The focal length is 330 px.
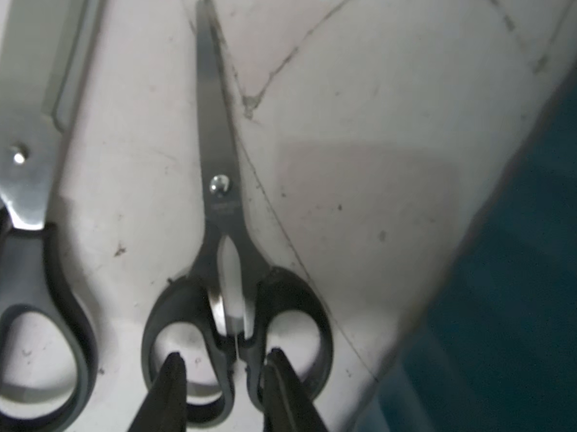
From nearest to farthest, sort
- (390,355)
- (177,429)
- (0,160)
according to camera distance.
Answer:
1. (0,160)
2. (177,429)
3. (390,355)

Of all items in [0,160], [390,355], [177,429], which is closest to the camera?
[0,160]

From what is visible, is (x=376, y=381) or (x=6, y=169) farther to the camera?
(x=376, y=381)

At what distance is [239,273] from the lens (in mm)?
99

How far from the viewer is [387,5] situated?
79 mm

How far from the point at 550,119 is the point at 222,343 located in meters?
0.107

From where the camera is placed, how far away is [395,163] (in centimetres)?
9.7

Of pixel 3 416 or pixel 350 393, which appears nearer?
pixel 3 416

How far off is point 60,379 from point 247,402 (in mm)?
66

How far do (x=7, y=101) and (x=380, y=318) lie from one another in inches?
4.89

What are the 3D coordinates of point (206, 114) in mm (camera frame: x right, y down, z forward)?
(-20, -23, 76)

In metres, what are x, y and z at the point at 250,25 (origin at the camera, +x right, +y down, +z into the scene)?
(-0.009, -0.042, 0.072)

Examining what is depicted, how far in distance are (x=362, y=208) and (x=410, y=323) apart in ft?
0.153

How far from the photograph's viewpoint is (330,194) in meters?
0.097

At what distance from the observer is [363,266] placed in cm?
11.0

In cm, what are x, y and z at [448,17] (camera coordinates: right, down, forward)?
(3.7, -4.5, 8.4)

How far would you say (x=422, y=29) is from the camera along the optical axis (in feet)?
0.274

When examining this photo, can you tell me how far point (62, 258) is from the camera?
8.4 cm

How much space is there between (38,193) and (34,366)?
61 mm

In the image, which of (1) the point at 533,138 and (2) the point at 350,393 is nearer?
(1) the point at 533,138

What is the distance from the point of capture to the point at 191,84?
2.91 inches

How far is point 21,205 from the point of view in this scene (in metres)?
0.072

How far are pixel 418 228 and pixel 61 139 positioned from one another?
10.2 centimetres
